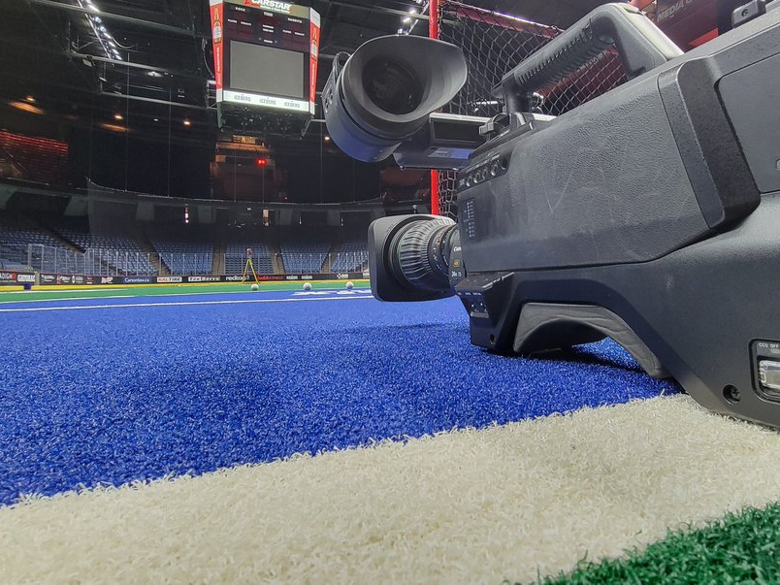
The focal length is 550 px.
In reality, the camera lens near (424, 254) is 8.2 cm wide.
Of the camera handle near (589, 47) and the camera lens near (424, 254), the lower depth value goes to the camera handle.
